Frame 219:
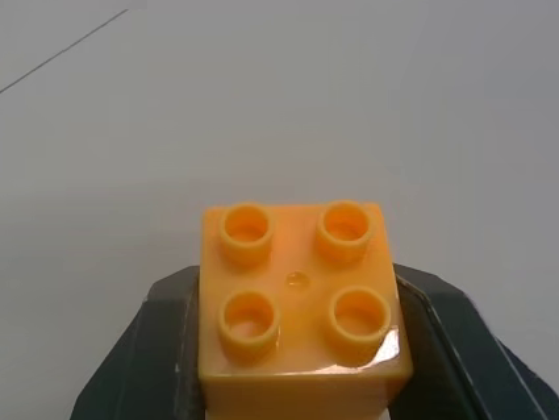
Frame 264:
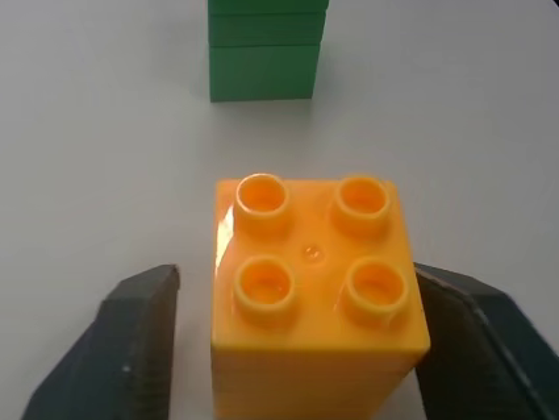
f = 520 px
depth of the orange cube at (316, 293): 8 cm
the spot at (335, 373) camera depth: 8 cm
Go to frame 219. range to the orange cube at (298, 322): 8 cm
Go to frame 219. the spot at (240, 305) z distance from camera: 8 cm
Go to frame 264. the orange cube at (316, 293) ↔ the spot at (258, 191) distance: 2 cm
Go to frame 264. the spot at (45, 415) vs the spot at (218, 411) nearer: the spot at (45, 415)
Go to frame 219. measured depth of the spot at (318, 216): 8 cm
